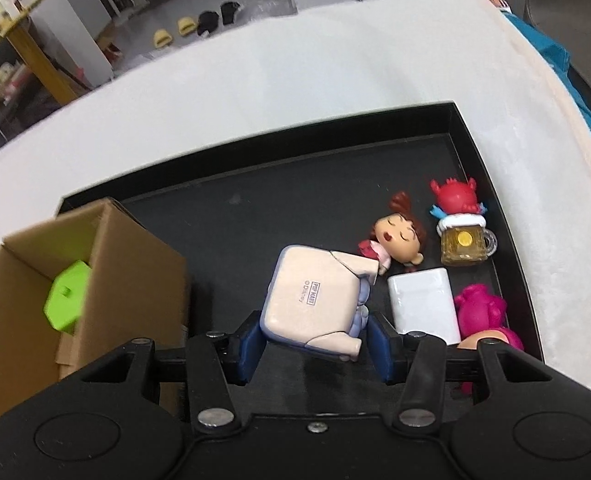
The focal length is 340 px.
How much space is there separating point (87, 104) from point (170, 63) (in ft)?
0.611

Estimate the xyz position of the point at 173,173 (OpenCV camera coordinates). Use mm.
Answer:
(-112, -61, 298)

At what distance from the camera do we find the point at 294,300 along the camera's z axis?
0.121 metres

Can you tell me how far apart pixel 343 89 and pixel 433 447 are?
320mm

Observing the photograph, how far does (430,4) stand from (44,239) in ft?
1.628

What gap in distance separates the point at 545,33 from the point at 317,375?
1.772 ft

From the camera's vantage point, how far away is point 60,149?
0.448 meters

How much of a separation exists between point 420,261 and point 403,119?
0.116 m

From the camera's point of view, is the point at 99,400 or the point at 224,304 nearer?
the point at 99,400

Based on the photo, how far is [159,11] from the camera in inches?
75.09

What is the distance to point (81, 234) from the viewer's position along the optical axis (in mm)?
200

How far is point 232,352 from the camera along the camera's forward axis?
0.100 m

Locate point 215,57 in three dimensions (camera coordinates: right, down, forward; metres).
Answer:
(-0.114, -0.250, 0.418)

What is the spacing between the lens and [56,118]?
531mm

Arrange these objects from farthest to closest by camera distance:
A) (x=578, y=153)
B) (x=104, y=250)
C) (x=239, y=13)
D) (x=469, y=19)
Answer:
1. (x=239, y=13)
2. (x=469, y=19)
3. (x=578, y=153)
4. (x=104, y=250)

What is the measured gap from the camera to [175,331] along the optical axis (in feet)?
0.631

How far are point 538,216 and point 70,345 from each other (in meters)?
0.381

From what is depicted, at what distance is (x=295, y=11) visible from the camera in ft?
3.852

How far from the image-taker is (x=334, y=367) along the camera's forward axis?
0.638 feet

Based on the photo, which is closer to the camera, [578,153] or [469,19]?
[578,153]

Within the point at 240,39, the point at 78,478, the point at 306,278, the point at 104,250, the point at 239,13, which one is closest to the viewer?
the point at 78,478

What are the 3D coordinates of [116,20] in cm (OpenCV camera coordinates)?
(-148.5, -174.6, 207.5)
